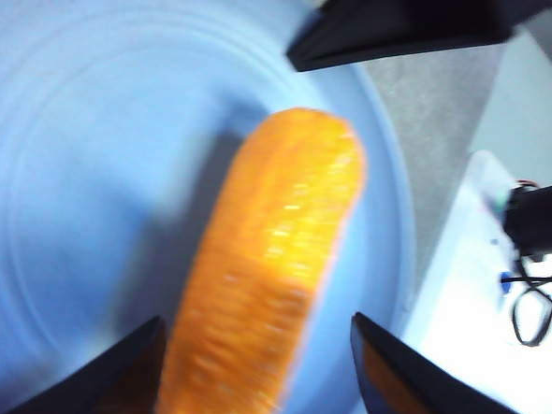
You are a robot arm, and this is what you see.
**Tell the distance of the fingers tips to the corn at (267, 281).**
The fingertips are 4.9 centimetres from the corn at (267, 281).

